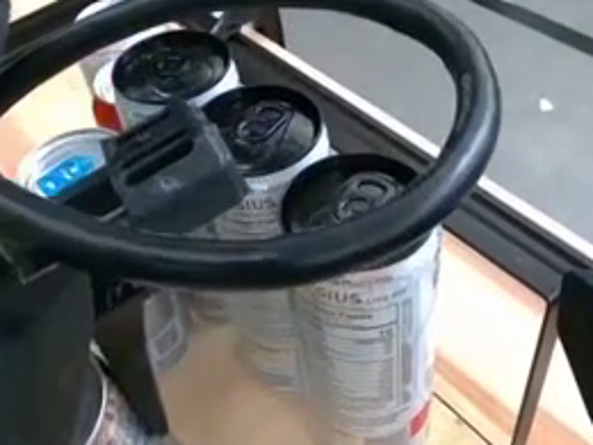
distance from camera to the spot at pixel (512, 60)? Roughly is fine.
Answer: 199 centimeters
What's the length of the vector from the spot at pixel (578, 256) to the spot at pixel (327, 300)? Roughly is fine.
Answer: 27 centimeters
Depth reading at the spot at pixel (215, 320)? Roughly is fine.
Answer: 42 centimeters
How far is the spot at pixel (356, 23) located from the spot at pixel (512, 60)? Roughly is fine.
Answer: 48 centimeters
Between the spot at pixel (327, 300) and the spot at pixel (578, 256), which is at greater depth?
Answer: the spot at pixel (578, 256)
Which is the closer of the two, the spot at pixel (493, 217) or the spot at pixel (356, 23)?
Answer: the spot at pixel (493, 217)
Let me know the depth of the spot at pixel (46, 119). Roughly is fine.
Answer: 63 centimeters
